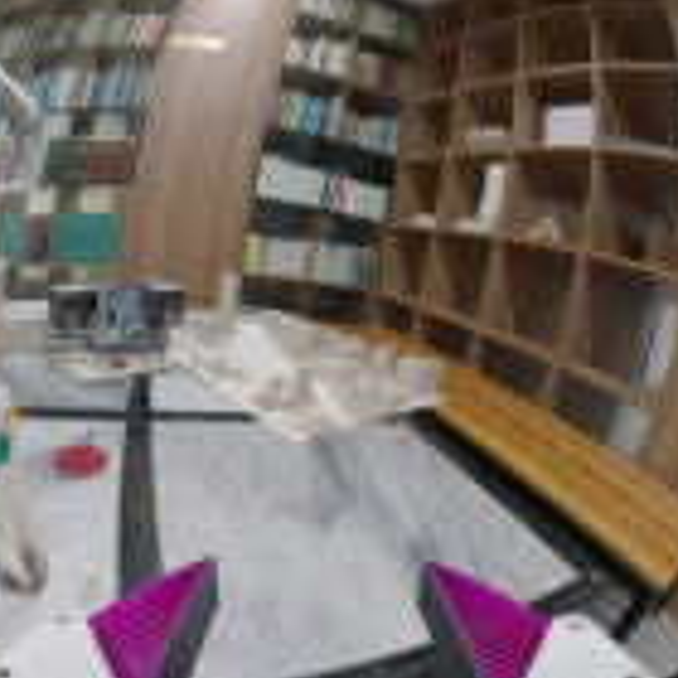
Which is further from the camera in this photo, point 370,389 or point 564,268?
point 564,268

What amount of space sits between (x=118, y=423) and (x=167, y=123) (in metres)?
2.138

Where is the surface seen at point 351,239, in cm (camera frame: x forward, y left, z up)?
(319.1, -9.6, 76.7)

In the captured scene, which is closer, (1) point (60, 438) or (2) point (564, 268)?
(1) point (60, 438)

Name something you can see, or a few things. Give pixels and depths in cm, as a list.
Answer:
- small red dish (84, 457): 53.5 cm

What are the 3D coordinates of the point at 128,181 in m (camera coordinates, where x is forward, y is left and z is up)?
(2.141, 1.200, 0.971)

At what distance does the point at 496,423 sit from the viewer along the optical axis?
1.304 metres

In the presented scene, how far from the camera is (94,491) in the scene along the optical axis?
470 mm

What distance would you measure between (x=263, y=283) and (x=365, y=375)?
188.3 cm

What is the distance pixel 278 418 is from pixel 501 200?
171.3 centimetres

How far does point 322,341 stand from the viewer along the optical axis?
1.299m

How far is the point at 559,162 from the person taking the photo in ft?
5.691

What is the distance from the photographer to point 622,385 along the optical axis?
148.1 cm

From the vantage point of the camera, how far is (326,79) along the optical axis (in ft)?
8.137

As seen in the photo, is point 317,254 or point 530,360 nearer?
point 530,360

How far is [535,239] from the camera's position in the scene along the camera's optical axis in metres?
1.779

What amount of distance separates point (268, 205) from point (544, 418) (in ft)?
7.286

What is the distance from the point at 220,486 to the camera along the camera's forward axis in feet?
1.816
